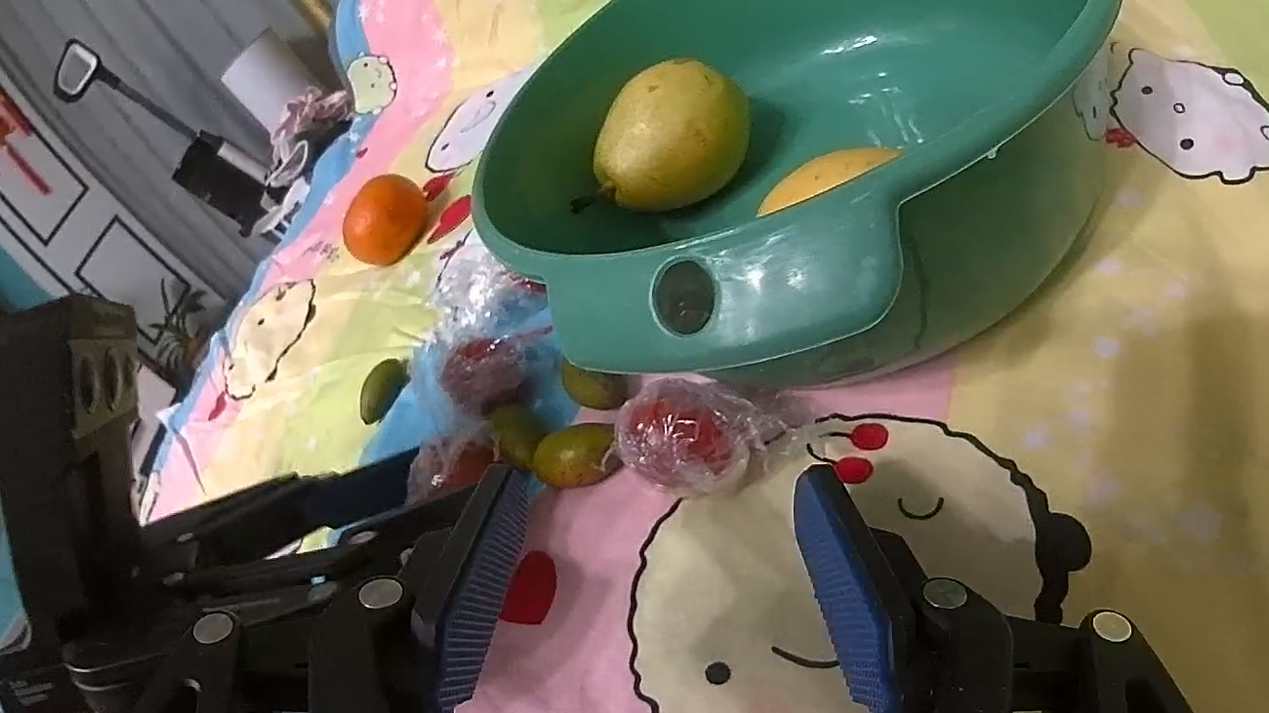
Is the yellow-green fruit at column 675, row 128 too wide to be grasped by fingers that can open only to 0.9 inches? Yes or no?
Yes.
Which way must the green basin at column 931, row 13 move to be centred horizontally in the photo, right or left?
left
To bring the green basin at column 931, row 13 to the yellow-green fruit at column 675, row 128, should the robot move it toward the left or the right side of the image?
left
